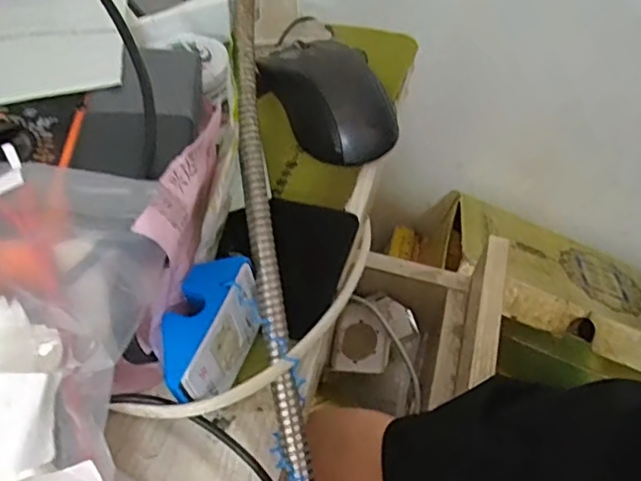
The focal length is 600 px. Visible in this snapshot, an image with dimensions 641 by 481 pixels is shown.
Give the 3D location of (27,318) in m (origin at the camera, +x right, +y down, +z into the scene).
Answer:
(-0.108, 0.029, 0.222)

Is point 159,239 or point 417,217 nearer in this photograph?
point 159,239

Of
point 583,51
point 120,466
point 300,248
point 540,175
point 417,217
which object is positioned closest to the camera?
point 120,466

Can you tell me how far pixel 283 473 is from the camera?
241 mm

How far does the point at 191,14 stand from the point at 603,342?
0.51 metres

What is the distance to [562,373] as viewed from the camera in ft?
2.27

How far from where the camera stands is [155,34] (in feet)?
1.29

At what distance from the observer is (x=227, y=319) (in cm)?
24.3

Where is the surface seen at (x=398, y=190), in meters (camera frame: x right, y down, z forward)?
(0.104, -0.067, 0.802)

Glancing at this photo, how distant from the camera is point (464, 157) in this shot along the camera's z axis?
737mm

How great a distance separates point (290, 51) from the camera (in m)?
0.38

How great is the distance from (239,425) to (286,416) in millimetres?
24

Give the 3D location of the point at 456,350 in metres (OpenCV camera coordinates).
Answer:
(0.101, 0.081, 0.447)

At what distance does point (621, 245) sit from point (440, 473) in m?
0.55

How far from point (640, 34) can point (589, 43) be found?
0.06 metres

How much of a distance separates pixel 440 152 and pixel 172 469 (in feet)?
1.91

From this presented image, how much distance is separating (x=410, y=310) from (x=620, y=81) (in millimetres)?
322

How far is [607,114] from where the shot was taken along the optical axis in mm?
621

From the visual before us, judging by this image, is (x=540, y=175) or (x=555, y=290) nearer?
(x=555, y=290)

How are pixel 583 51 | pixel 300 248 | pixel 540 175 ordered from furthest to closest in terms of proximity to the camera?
1. pixel 540 175
2. pixel 583 51
3. pixel 300 248

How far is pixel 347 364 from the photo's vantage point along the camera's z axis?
47.7cm

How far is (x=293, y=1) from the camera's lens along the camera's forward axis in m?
0.45

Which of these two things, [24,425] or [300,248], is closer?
[24,425]
